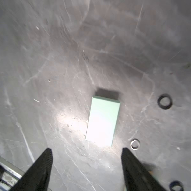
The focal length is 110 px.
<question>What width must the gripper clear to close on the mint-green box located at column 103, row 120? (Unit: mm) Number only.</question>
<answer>49</answer>
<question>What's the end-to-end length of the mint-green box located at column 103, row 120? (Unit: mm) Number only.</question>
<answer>83</answer>
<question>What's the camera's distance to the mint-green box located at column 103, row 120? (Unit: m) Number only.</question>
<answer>0.195</answer>
